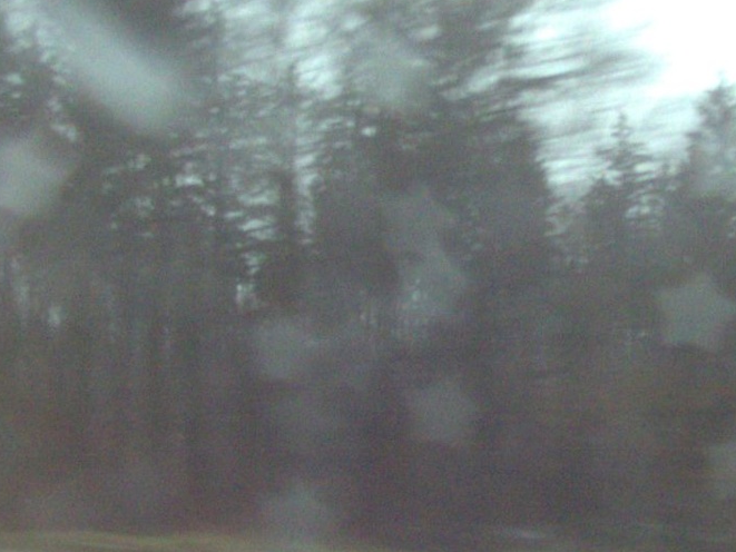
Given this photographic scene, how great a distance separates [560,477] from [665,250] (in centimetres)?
448

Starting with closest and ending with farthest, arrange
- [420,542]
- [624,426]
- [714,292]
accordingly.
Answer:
[420,542]
[624,426]
[714,292]

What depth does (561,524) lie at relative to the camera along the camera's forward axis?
16.3 m

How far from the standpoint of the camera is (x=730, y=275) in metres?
18.7

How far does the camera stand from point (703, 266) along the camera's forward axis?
19.1m

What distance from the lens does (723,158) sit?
18.0 metres

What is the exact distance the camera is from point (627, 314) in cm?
1896

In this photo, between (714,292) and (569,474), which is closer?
(569,474)

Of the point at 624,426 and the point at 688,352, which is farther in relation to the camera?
the point at 688,352

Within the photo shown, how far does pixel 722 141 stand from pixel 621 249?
3160 mm

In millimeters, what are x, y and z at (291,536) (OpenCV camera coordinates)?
(-1020, 3446, 14792)

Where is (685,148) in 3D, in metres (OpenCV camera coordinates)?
(5.44, -2.08, 19.23)

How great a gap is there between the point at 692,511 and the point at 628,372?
8.82 ft

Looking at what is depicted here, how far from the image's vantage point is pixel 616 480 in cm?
1704

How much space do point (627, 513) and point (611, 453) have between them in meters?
1.22

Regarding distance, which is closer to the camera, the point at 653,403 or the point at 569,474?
the point at 569,474

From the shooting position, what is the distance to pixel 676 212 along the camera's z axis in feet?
64.8

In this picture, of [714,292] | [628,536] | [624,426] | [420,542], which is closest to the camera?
[420,542]

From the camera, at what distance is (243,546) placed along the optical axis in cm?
1372

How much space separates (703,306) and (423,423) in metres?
7.77

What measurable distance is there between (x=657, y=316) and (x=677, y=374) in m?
2.42

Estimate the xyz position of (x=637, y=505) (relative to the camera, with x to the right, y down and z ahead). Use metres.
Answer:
(3.81, 3.15, 15.38)

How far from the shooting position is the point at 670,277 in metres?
19.0
